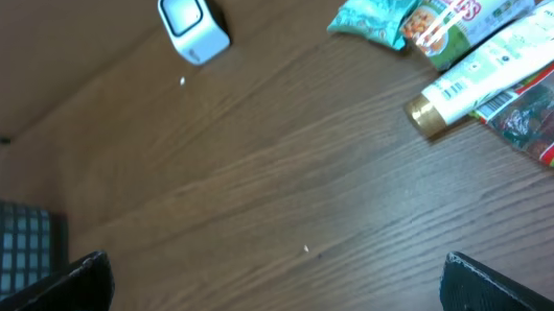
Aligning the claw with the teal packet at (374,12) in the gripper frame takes 12.8 cm right and 4.7 cm up.
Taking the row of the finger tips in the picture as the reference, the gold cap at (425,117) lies above it.
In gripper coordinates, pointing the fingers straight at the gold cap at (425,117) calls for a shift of 16.9 cm right and 5.9 cm down.
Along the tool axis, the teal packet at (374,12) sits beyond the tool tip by 40.6 cm.
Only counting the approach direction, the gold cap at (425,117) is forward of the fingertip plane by 29.2 cm.
